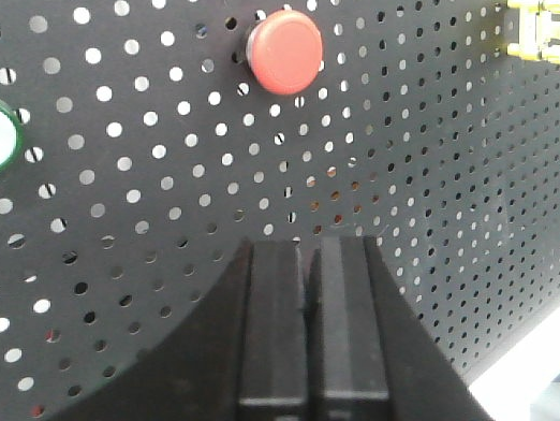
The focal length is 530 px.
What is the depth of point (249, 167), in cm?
26.6
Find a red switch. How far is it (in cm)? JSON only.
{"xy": [283, 45], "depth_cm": 23.6}
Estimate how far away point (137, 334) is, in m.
0.25
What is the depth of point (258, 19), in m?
0.25
